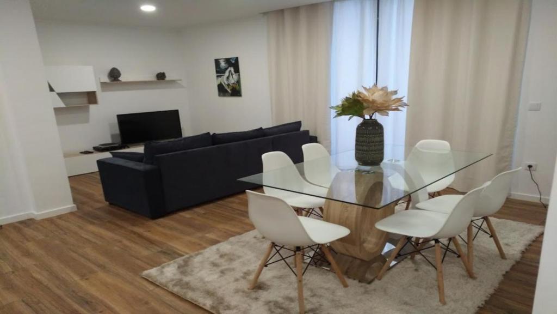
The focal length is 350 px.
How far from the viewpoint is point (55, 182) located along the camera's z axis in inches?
158

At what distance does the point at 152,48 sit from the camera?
7.00 metres

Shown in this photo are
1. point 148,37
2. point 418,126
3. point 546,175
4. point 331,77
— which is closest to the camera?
point 546,175

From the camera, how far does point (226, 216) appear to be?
12.5 feet

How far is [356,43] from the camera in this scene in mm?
4934

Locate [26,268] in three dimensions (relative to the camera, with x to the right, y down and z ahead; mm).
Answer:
(-2051, 907, 2855)

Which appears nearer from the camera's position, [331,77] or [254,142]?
[254,142]

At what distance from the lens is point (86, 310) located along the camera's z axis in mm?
2258

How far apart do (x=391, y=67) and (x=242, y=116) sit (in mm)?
2973

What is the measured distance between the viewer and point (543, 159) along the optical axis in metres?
3.69

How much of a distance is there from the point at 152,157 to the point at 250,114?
3006 millimetres

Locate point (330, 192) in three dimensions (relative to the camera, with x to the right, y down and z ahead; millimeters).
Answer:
(342, 232, 2285)

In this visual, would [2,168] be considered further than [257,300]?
Yes

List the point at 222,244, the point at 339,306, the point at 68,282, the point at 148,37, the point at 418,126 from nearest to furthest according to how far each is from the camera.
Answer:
the point at 339,306, the point at 68,282, the point at 222,244, the point at 418,126, the point at 148,37

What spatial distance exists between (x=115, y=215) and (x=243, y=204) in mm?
1466

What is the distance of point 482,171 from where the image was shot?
404 cm

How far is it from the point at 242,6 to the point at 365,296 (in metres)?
4.24

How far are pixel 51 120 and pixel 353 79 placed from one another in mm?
3853

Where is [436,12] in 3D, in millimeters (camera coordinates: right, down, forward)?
(1836, -1678, 4070)

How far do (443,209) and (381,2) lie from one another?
3147 mm

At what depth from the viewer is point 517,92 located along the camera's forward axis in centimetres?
369

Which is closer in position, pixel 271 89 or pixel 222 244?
pixel 222 244

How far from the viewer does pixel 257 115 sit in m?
6.39
